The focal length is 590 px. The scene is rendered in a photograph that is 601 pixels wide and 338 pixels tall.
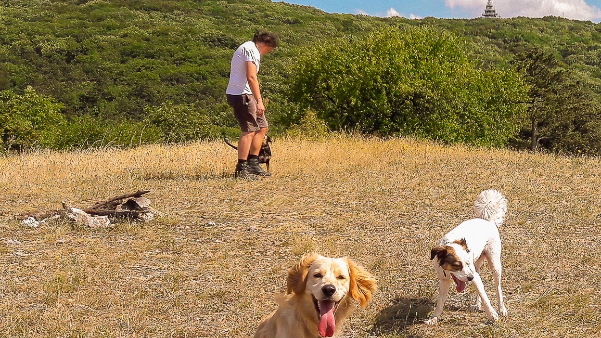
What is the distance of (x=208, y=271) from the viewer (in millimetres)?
6444

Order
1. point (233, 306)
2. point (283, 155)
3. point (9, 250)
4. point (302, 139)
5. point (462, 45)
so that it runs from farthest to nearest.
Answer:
point (462, 45)
point (302, 139)
point (283, 155)
point (9, 250)
point (233, 306)

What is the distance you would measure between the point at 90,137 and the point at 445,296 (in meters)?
23.8

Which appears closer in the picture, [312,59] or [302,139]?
[302,139]

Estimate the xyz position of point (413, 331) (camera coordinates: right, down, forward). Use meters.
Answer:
(0.98, 1.40, 4.96)

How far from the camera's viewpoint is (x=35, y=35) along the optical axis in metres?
74.6

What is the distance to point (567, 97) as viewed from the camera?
1985 inches

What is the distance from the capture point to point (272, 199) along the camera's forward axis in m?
9.36

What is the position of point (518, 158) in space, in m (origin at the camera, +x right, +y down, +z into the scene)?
(5.53, -0.27, 14.62)

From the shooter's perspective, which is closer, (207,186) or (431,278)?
(431,278)

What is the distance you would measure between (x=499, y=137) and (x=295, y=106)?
1053cm

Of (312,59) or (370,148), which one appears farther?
(312,59)

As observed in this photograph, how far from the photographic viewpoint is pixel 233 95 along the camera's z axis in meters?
10.3

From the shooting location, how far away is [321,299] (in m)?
2.93

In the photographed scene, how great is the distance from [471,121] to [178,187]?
16715mm

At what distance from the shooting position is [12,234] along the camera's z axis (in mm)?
7712

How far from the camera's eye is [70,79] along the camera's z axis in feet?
206

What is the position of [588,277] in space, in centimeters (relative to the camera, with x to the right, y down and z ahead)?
(319, 120, 624)

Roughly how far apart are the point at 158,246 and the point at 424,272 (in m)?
3.20

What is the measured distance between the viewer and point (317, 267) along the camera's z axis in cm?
301

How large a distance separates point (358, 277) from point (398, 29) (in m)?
23.6

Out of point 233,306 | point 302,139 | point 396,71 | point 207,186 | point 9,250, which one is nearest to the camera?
point 233,306

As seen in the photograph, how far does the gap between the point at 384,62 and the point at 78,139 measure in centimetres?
1341
